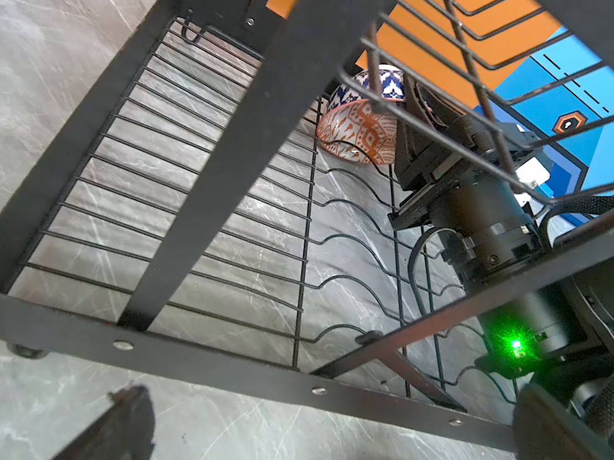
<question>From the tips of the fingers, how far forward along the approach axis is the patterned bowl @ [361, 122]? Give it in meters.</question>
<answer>0.296 m.</answer>
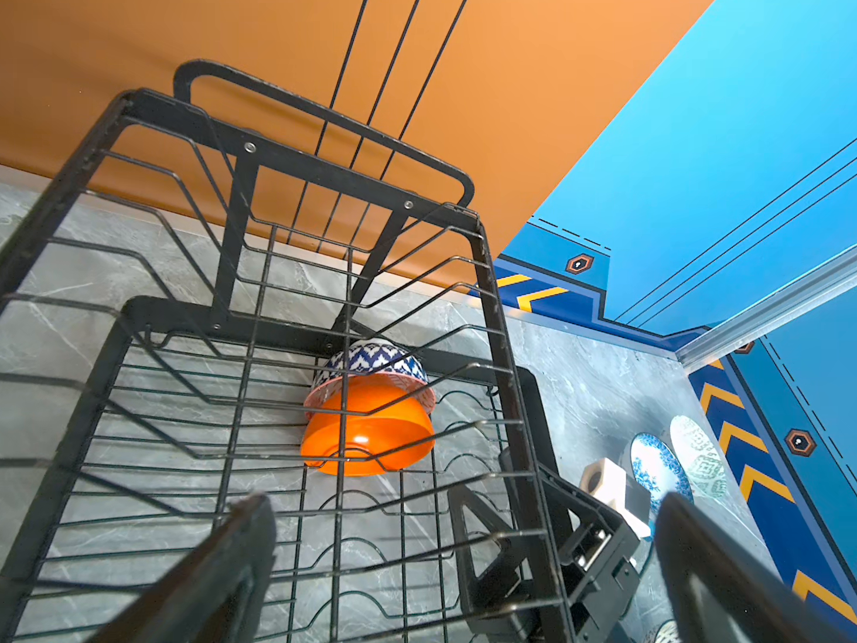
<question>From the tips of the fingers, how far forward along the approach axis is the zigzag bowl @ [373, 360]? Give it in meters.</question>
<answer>0.214 m.</answer>
